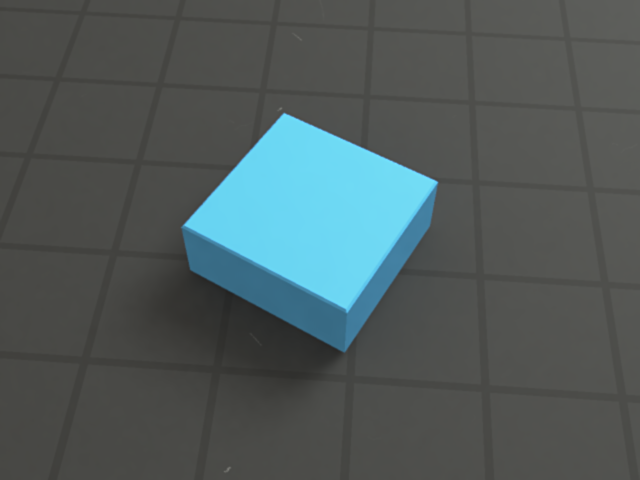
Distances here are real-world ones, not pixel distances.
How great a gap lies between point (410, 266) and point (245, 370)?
0.072 metres

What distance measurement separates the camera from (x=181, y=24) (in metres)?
0.387

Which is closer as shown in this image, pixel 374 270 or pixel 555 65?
pixel 374 270

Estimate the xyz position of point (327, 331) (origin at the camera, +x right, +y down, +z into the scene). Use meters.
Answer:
(0.002, 0.031, 0.280)

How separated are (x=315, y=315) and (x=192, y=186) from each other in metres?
0.085

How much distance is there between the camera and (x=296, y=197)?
291mm

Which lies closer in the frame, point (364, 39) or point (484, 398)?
point (484, 398)

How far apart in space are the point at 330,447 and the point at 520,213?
120 mm

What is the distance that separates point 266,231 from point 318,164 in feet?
0.114

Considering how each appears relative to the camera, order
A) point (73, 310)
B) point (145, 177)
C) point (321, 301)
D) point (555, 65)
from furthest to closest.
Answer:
point (555, 65) → point (145, 177) → point (73, 310) → point (321, 301)

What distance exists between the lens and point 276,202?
289 mm

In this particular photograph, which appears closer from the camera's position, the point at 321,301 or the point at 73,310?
the point at 321,301

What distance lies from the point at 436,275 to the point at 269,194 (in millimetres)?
67

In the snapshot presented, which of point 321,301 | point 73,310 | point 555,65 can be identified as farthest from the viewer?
point 555,65

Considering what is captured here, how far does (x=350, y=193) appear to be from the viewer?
0.292 meters

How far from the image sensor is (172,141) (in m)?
0.343

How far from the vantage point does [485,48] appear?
37.8 centimetres

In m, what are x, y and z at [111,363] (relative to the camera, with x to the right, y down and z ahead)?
(-0.070, 0.041, 0.282)

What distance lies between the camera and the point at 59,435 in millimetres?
267

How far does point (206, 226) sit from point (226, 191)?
0.054 feet

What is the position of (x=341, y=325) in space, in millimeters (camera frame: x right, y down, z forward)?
(7, 28, 272)

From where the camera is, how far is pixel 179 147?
0.341m

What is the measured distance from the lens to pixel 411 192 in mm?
292
